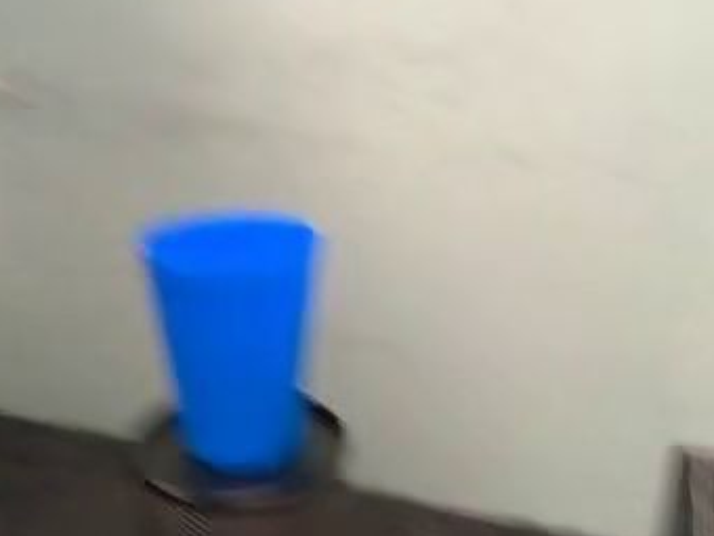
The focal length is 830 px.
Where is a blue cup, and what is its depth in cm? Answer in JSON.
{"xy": [225, 375], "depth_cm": 28.7}
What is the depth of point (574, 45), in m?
0.609
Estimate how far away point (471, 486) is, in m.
0.784
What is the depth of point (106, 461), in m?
0.492
